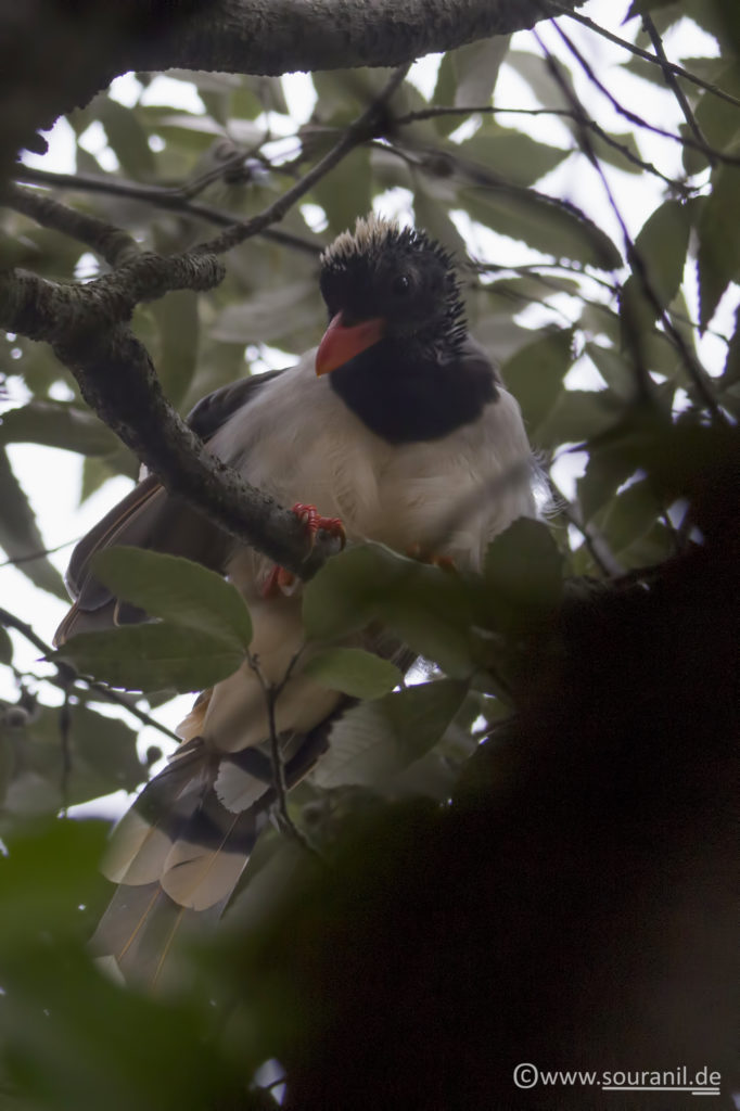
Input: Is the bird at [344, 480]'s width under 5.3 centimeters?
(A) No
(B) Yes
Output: A
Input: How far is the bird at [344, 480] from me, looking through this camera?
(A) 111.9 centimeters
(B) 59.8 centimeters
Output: B
